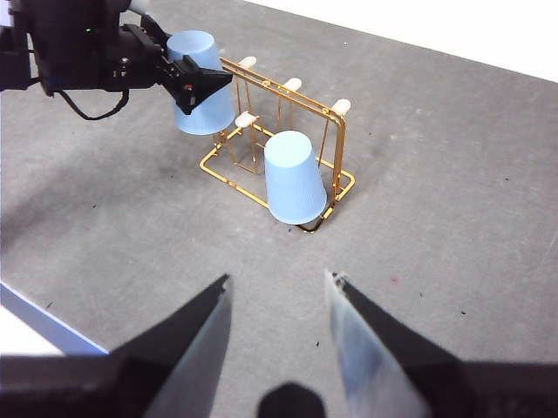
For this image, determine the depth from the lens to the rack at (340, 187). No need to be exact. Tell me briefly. It's roughly 60 cm from the lens.
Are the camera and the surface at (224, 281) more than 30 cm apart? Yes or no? no
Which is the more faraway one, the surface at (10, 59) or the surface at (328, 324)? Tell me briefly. The surface at (328, 324), by depth.
